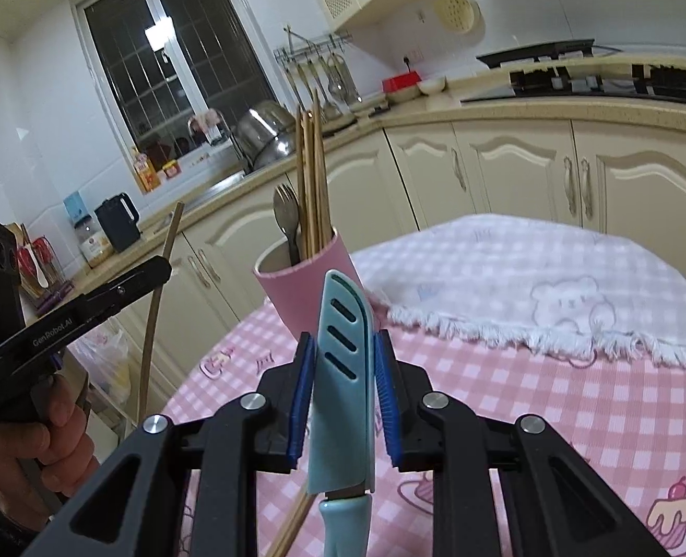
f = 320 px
the surface at [281, 259] depth from viewpoint: 0.305 m
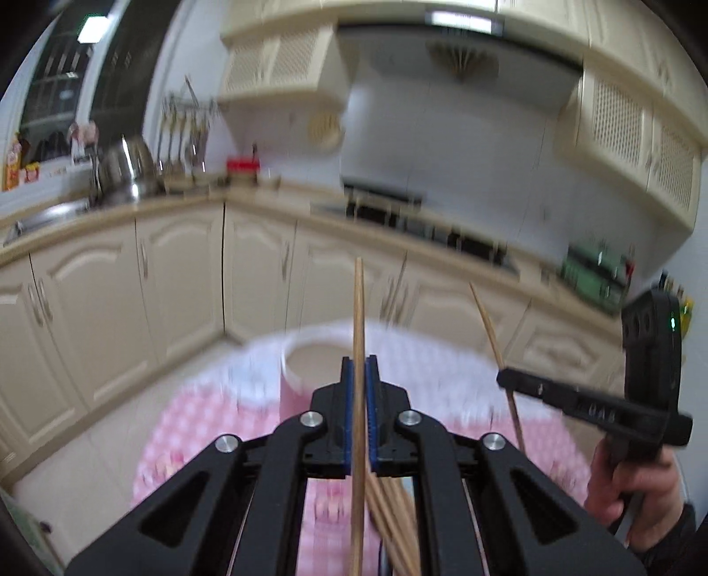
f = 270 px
the surface at [278, 344] depth from viewpoint: 0.390 m
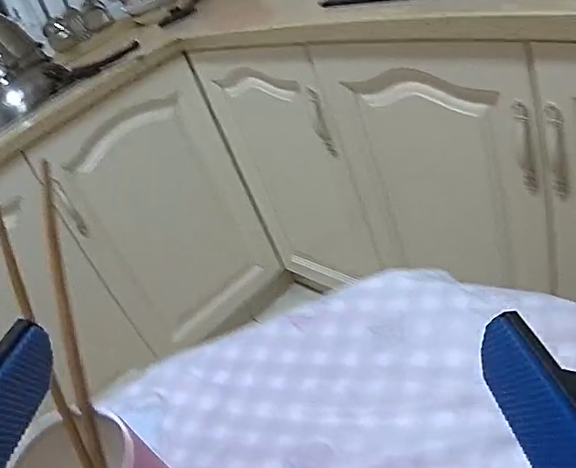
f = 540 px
the surface at [508, 37] depth from viewpoint: 0.579 m
